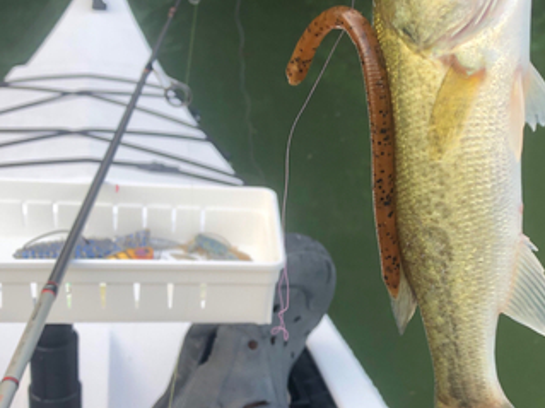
How far is the brown soft plastic worm lure seen at (376, 122) from where the picture was taken?
A: 40.3cm
B: 85.4cm
A
